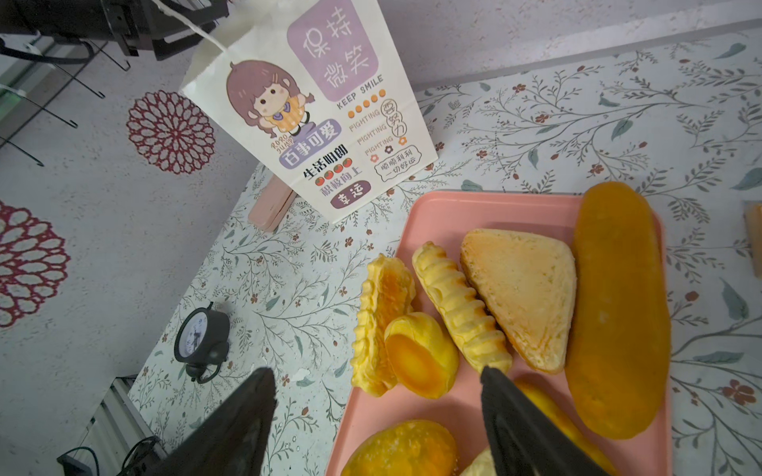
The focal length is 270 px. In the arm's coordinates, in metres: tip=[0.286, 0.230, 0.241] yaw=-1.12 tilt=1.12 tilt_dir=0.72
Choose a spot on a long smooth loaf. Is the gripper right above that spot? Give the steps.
Long smooth loaf: at (618, 308)
Where the gripper would land: (485, 404)
Error right in the image ~ 0.120 m
Error up in the image ~ 0.055 m
Image right, in the arm's axes = (cos(yaw), sin(yaw)) = (cos(-1.12), sin(-1.12)) = (0.436, -0.900)
Image up, in the arm's axes = (-sin(yaw), cos(yaw)) = (0.900, 0.436)
Move = error right * image right + error up * image up = 0.120 * (0.436, -0.900) + 0.055 * (0.900, 0.436) = (0.102, -0.084) m
Target = tip + move = (0.286, 0.230) + (0.102, -0.084) = (0.388, 0.146) m
Distance to move = sqrt(0.102**2 + (-0.084)**2) = 0.132 m
Lined up (within 0.02 m)? 0.132 >= 0.02, so no
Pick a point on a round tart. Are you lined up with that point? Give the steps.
Round tart: at (421, 354)
Where the gripper would land: (485, 404)
Error right in the image ~ -0.038 m
Error up in the image ~ 0.036 m
Image right, in the arm's axes = (cos(yaw), sin(yaw)) = (cos(-1.12), sin(-1.12)) = (0.436, -0.900)
Image up, in the arm's axes = (-sin(yaw), cos(yaw)) = (0.900, 0.436)
Move = error right * image right + error up * image up = -0.038 * (0.436, -0.900) + 0.036 * (0.900, 0.436) = (0.016, 0.050) m
Target = tip + move = (0.286, 0.230) + (0.016, 0.050) = (0.302, 0.280) m
Distance to move = sqrt(0.016**2 + 0.050**2) = 0.052 m
Lined up (within 0.02 m)? 0.052 >= 0.02, so no
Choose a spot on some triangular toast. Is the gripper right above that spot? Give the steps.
Triangular toast: at (519, 292)
Where the gripper would land: (485, 404)
Error right in the image ~ 0.056 m
Error up in the image ~ 0.082 m
Image right, in the arm's axes = (cos(yaw), sin(yaw)) = (cos(-1.12), sin(-1.12)) = (0.436, -0.900)
Image up, in the arm's axes = (-sin(yaw), cos(yaw)) = (0.900, 0.436)
Move = error right * image right + error up * image up = 0.056 * (0.436, -0.900) + 0.082 * (0.900, 0.436) = (0.098, -0.015) m
Target = tip + move = (0.286, 0.230) + (0.098, -0.015) = (0.384, 0.215) m
Distance to move = sqrt(0.098**2 + (-0.015)**2) = 0.099 m
Lined up (within 0.02 m)? 0.099 >= 0.02, so no
